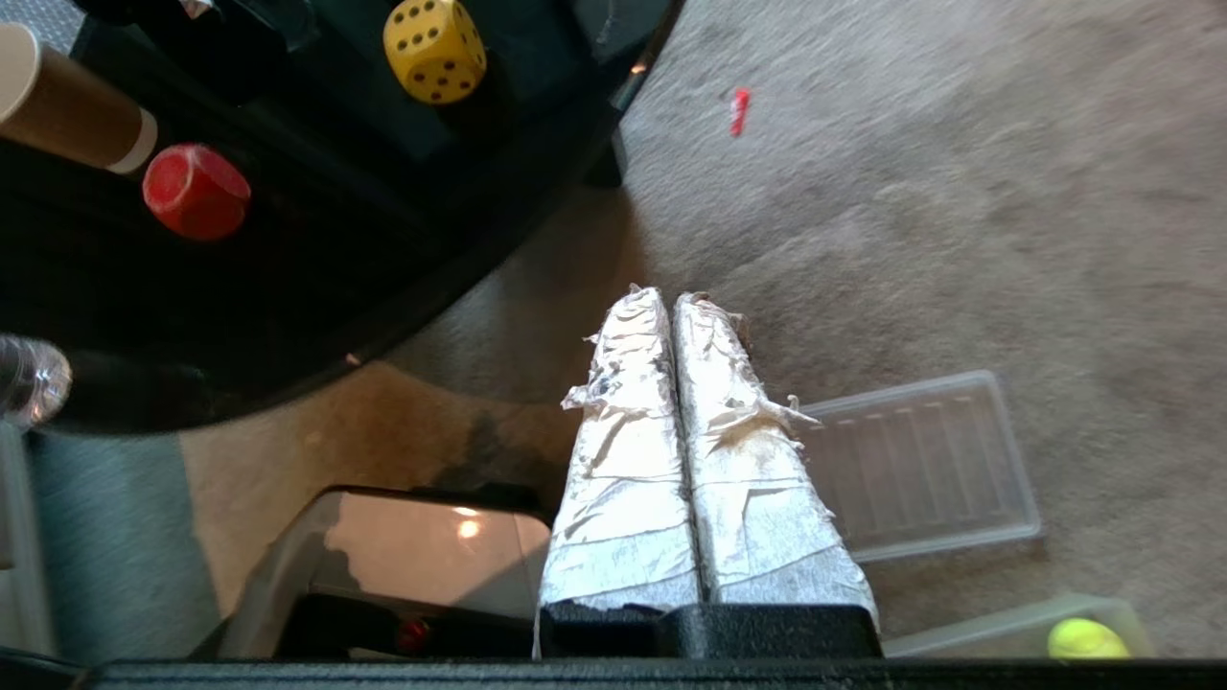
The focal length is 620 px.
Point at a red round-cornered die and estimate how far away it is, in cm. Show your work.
Position in the image: (196, 190)
Endpoints: (170, 229), (223, 156)
Apparent size = √((223 - 170)² + (229 - 156)²) = 90 px
Real size ≈ 6.4 cm
Distance = focal length × real size / apparent size = 620 × 6.4 / 90 = 44.1 cm
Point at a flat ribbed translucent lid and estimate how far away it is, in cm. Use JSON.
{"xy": [926, 470], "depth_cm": 69.5}
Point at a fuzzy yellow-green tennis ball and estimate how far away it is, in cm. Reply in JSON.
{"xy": [1087, 640], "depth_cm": 58.5}
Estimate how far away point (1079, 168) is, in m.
0.717
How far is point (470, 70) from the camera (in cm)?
41.9
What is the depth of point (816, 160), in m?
0.801
